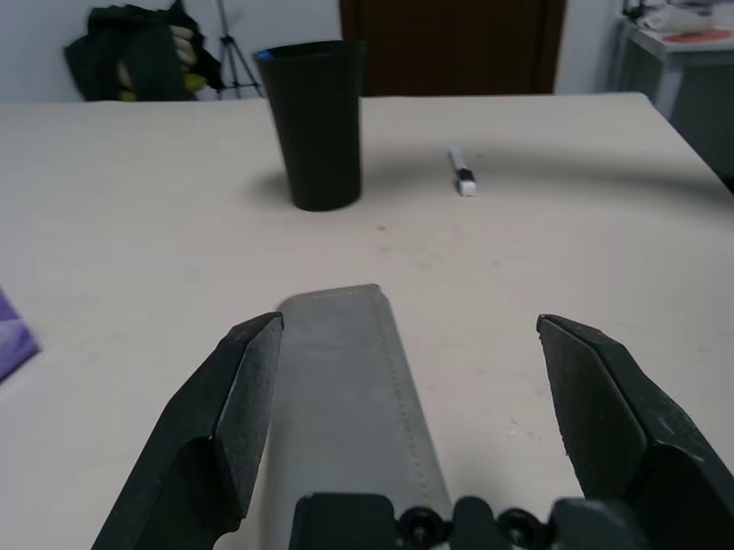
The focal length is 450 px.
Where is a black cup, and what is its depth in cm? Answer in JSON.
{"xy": [312, 80], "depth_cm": 30.0}
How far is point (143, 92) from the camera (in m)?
1.51
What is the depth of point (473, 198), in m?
0.36
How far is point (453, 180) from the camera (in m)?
0.40
